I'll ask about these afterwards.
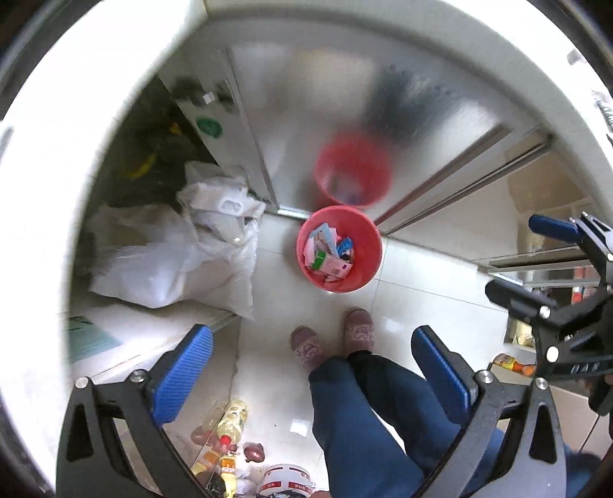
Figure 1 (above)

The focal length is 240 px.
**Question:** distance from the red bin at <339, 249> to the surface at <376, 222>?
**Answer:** Around 0.141 meters.

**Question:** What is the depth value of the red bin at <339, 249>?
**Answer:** 0.714 meters or so.

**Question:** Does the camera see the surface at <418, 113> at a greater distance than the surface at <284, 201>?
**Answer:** no

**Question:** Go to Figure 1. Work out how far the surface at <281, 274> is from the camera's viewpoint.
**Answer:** Depth: 0.785 meters.

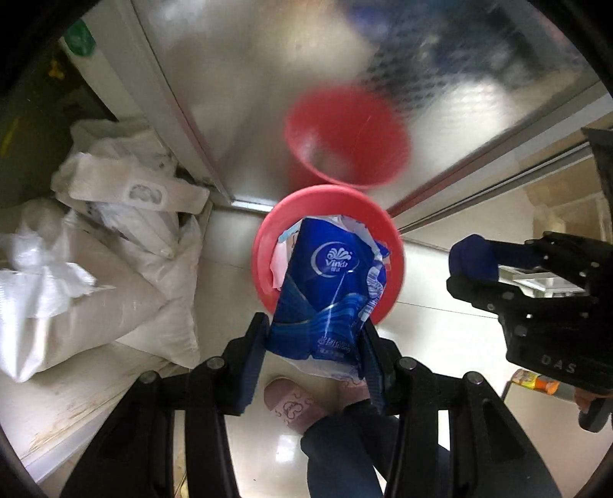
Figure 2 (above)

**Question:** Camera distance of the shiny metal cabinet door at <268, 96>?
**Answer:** I'd estimate 0.151 meters.

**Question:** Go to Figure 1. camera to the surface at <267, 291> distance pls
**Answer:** I'd estimate 0.776 meters.

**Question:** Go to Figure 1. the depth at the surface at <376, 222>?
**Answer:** The surface at <376, 222> sits about 0.649 meters away.

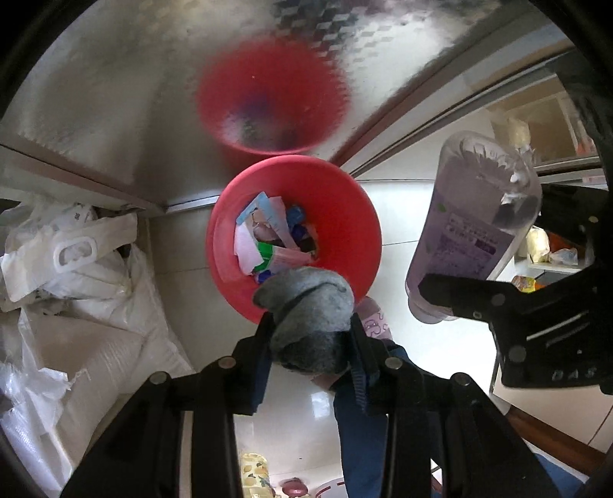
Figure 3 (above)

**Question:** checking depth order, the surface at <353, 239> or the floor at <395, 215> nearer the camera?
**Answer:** The surface at <353, 239>, by the look of it.

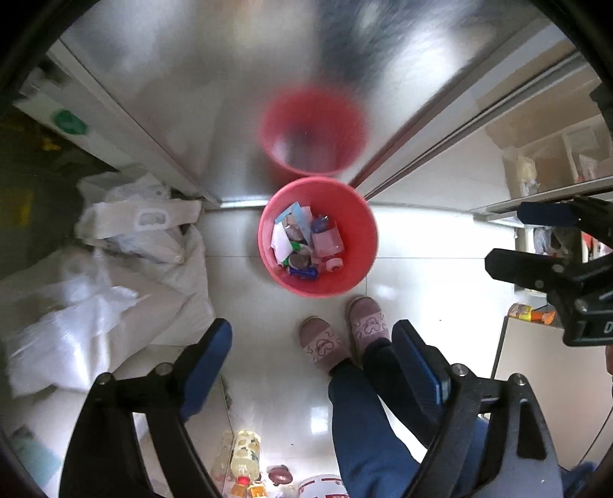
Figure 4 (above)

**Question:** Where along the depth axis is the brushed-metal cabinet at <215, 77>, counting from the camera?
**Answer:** The depth is 0.126 meters.

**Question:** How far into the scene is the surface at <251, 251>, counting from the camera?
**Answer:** Close to 0.509 meters.

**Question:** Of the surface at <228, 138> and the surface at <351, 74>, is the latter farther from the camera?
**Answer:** no

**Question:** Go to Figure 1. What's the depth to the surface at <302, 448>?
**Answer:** Approximately 0.729 meters.

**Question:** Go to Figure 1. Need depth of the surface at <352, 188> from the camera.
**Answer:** I'd estimate 0.459 meters.

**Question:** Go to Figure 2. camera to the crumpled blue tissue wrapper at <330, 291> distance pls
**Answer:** Looks like 0.096 meters.

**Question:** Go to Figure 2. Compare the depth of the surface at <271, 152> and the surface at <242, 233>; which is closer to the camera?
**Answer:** The surface at <271, 152> is closer.

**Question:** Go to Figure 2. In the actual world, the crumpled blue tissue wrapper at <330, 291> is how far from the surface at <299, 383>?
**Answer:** 0.469 meters or so.

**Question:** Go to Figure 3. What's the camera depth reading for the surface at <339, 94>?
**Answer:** Maybe 0.142 meters.

